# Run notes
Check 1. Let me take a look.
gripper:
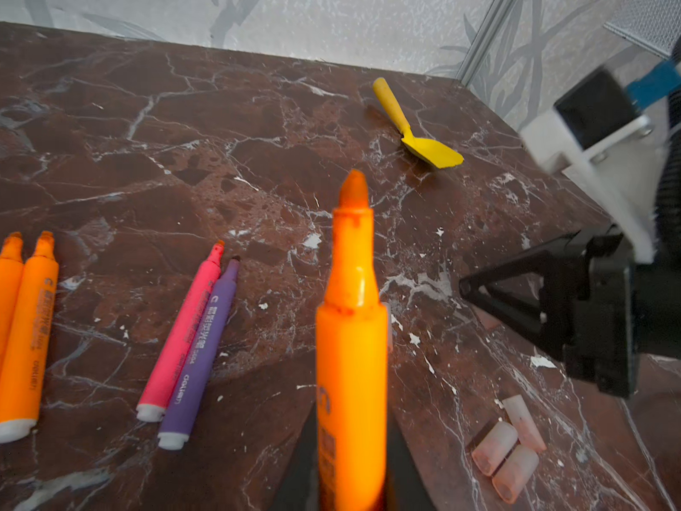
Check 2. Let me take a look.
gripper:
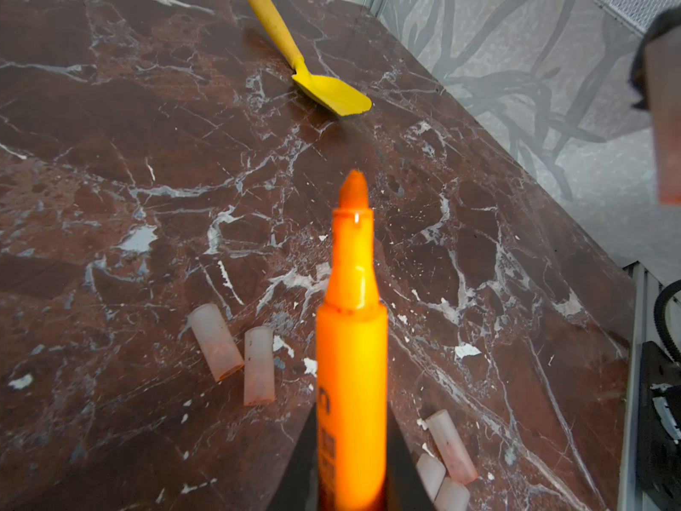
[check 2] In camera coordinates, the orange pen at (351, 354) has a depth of 5.4 centimeters.
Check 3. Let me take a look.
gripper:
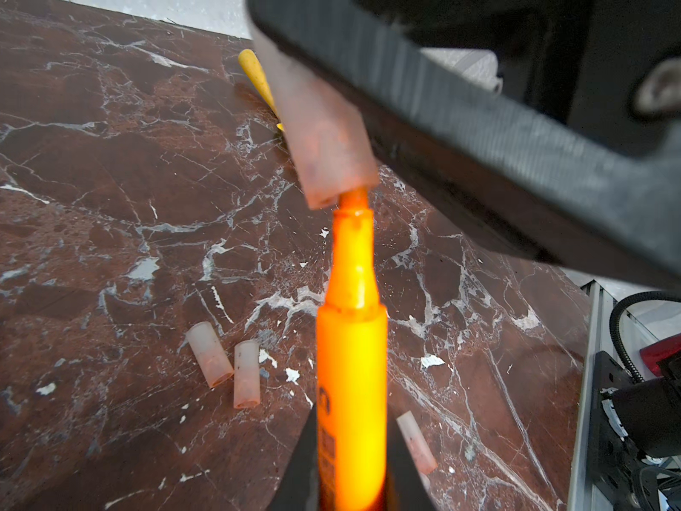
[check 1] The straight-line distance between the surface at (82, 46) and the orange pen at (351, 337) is 49.7 centimeters.
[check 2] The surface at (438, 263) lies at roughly 27.2 centimeters from the camera.
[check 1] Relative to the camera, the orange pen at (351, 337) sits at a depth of 5.4 centimeters.
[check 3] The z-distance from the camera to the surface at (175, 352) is 18.5 centimeters.
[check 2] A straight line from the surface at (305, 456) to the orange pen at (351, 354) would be 2.7 centimeters long.
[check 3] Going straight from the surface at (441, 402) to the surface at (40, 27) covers 52.2 centimeters.
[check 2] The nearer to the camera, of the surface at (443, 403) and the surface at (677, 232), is the surface at (443, 403).
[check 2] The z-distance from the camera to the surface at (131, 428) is 13.3 centimeters.
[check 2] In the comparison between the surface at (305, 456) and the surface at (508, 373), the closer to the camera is the surface at (305, 456).
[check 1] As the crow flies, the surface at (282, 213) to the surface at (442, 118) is 41.0 centimeters.
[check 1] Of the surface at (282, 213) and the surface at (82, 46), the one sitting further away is the surface at (82, 46).
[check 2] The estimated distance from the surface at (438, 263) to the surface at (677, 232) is 49.1 centimeters.
